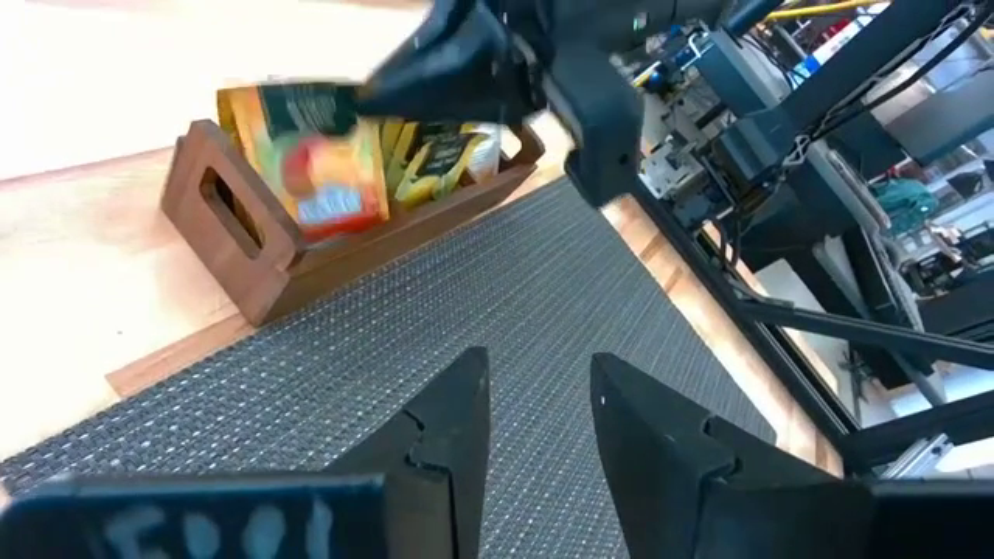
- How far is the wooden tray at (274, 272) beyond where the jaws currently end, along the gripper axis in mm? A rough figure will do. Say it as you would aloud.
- one hundred nine millimetres
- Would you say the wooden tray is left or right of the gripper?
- left
